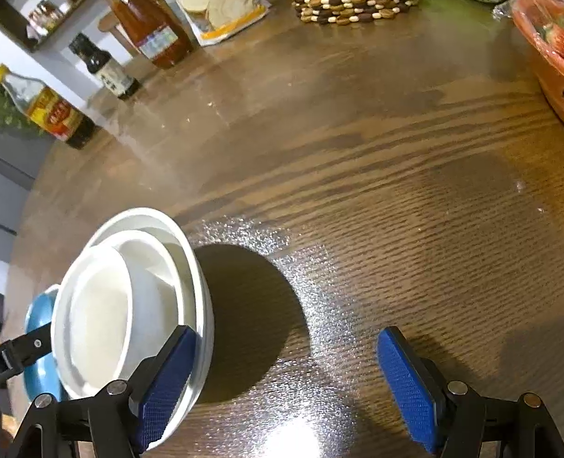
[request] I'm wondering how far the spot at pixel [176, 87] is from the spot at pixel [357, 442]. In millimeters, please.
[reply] Just about 410 millimeters.
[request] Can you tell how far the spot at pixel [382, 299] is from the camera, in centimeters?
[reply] Estimated at 13.9 centimeters.
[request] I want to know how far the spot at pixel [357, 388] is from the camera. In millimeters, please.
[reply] I'd estimate 125 millimeters.
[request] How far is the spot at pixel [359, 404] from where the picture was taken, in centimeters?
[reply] About 12.1 centimeters from the camera.
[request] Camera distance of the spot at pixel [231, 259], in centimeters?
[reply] Maybe 18.6 centimeters.
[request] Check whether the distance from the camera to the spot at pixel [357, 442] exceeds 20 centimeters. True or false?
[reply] false
